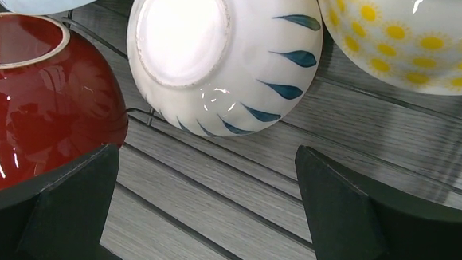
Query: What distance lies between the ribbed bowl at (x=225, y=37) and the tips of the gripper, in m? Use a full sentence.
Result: From the end effector fingertips to the ribbed bowl at (x=225, y=37) it is 0.055 m.
